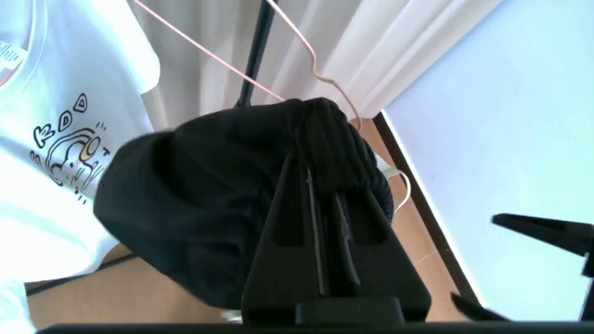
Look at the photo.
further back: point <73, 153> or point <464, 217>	point <464, 217>
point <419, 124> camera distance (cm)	144.7
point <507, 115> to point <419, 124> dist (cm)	40.2
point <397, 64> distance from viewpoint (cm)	119.9
